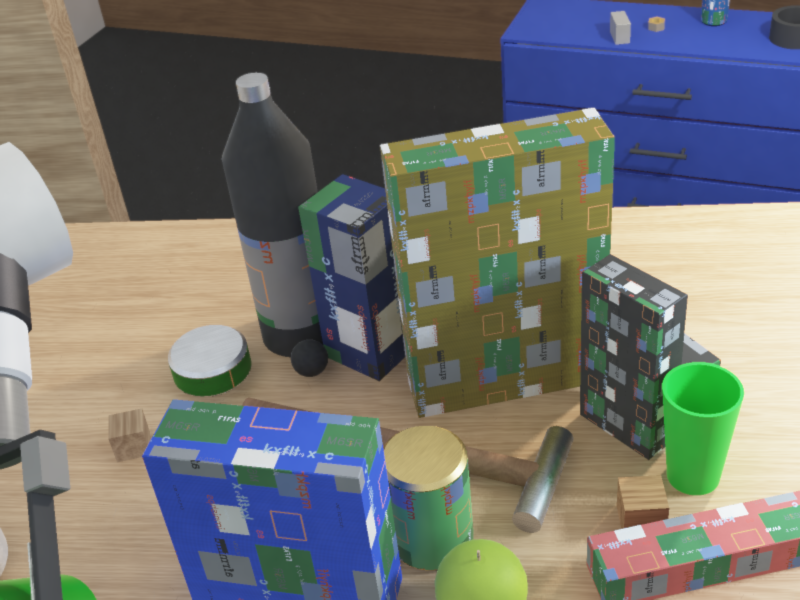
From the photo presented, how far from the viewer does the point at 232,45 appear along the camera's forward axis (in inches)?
157.45

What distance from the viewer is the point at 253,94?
1.00 meters

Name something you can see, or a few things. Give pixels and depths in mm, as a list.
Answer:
- box [275, 503]: 798 mm

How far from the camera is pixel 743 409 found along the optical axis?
104.5 cm

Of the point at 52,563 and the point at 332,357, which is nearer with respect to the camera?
the point at 52,563

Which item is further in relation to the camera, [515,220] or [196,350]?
[196,350]

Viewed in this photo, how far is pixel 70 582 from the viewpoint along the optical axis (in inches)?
25.78

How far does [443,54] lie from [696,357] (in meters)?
2.86

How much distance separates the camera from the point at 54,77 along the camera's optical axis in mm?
1859

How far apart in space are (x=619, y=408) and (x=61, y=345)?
63.3cm

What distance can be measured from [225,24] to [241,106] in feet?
10.40

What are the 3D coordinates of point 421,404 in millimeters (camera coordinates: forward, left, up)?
(1066, -21, -104)

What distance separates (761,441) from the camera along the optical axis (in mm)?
1011

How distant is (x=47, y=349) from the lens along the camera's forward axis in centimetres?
121.9

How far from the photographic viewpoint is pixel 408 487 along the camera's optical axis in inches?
34.04

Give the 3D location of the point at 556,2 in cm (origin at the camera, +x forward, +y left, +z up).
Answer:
(236.3, -34.5, 65.6)

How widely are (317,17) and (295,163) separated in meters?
2.97

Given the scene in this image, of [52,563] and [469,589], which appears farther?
[469,589]
